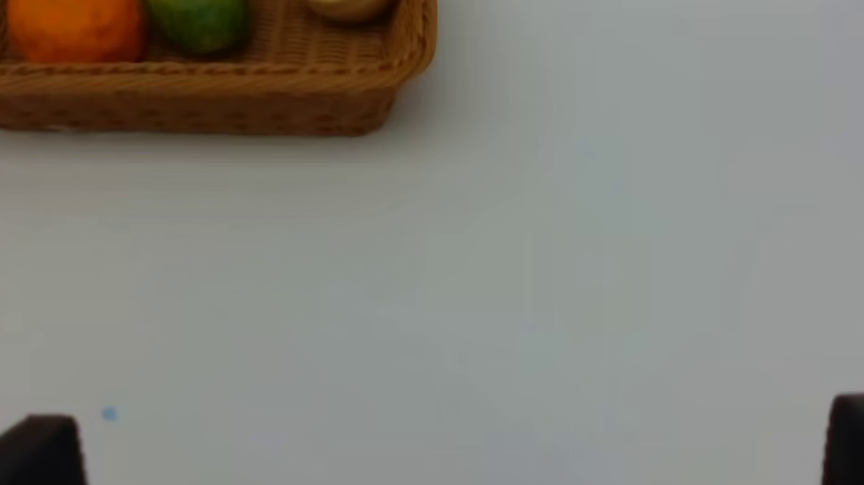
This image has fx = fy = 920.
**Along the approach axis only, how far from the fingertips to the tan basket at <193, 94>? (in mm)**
363 millimeters forward.

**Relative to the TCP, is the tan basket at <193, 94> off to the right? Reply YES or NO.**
NO.

